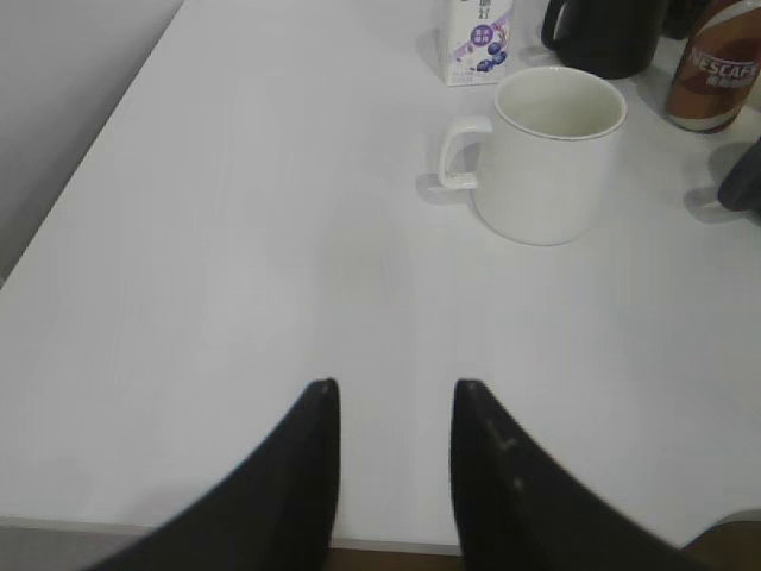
(1) What gripper opening do I need for the cup at pixel column 540, row 181?
A. 0.07 m B. 0.10 m C. 0.15 m
Solution: B
